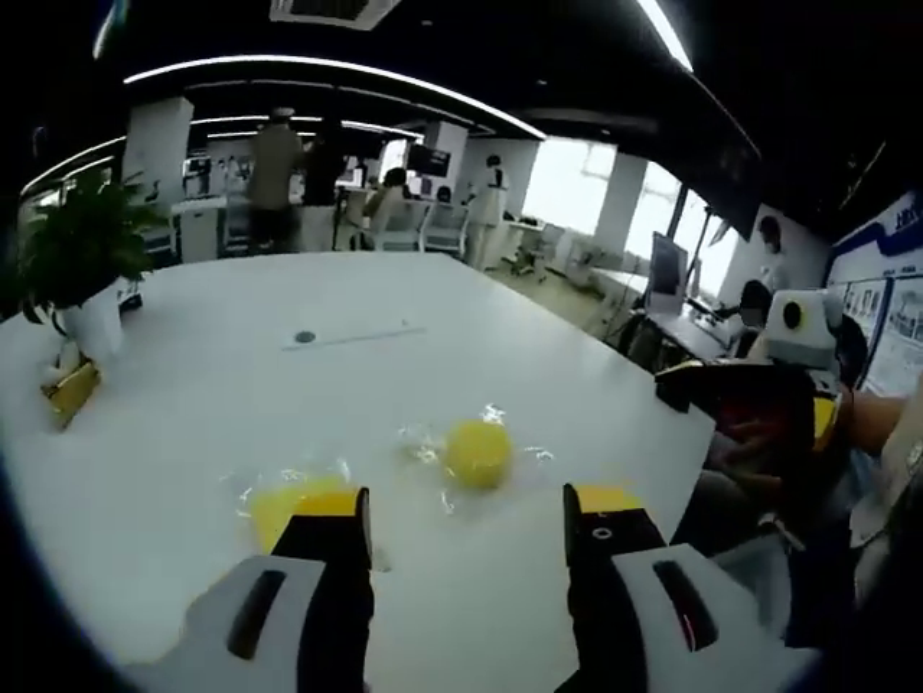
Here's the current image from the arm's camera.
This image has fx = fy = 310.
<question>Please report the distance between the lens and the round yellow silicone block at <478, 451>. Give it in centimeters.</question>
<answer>approx. 32 cm</answer>
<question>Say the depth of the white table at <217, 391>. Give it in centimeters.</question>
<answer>approx. 32 cm</answer>
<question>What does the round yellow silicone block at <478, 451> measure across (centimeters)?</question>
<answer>approx. 7 cm</answer>
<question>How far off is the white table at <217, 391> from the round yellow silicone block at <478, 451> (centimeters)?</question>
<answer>approx. 36 cm</answer>
